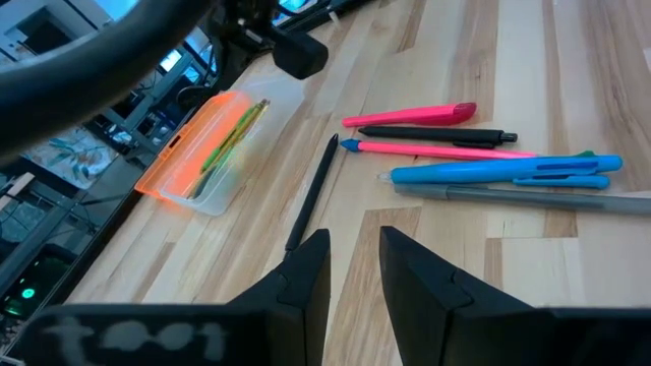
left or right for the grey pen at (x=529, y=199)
From what I can see, right.
